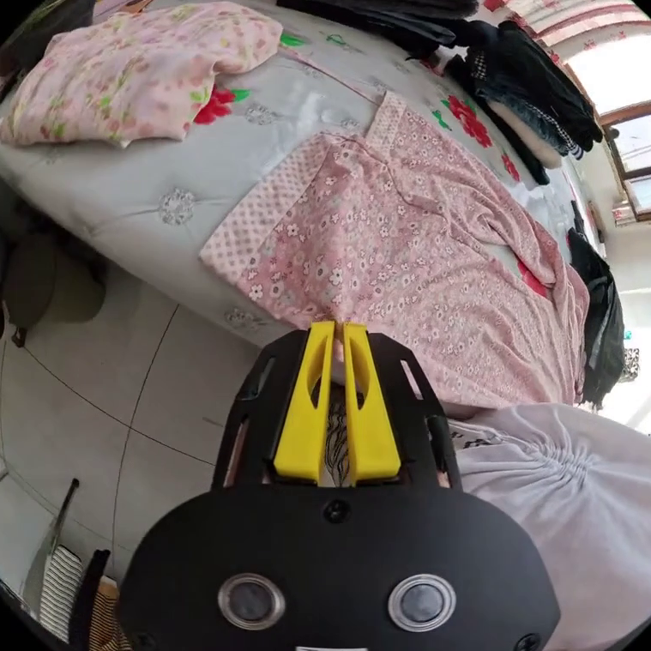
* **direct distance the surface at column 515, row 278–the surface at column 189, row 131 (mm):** 578
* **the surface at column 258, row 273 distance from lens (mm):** 222
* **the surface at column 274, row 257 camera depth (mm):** 227
